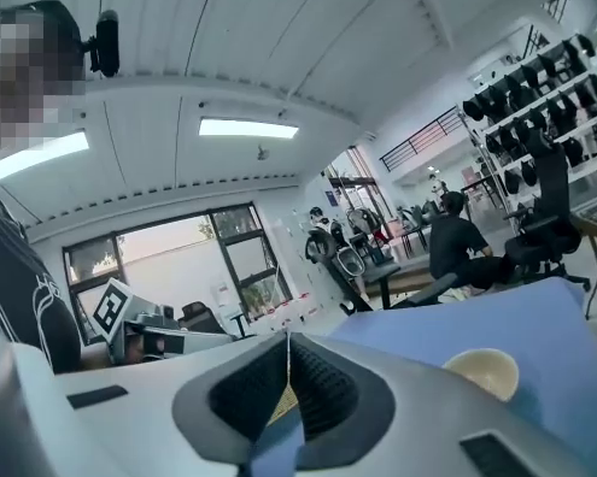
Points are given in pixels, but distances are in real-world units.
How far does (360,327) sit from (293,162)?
11.982 feet

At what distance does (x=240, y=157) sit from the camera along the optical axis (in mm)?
2784

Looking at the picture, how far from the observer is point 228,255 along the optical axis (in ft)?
10.550

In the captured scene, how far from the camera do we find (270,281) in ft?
11.828

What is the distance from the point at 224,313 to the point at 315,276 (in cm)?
164.0

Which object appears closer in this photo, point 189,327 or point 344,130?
point 189,327

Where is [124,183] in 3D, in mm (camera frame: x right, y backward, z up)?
(-2419, -1897, 809)

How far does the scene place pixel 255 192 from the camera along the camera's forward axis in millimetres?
3750

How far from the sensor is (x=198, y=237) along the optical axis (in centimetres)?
306.7

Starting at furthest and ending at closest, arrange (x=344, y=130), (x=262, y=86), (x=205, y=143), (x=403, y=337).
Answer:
(x=344, y=130)
(x=205, y=143)
(x=262, y=86)
(x=403, y=337)

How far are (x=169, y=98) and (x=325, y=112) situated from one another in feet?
6.384

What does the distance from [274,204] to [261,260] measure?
1.265 metres

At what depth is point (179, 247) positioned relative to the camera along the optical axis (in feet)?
9.288

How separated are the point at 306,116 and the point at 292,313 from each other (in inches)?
125.44

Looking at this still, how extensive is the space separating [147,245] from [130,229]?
42.5cm

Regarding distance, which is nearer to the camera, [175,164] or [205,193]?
[175,164]

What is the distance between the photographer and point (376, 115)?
8.660 feet

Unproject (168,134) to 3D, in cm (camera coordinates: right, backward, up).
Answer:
(-148.3, -166.6, 122.9)

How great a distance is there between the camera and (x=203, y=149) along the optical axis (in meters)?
2.225

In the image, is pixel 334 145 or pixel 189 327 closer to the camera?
pixel 189 327

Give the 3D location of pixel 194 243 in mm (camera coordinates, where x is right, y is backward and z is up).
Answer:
(-1868, -2995, -84)

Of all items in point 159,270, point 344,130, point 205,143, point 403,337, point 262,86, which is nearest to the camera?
point 403,337

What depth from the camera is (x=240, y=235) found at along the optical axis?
352.2 centimetres
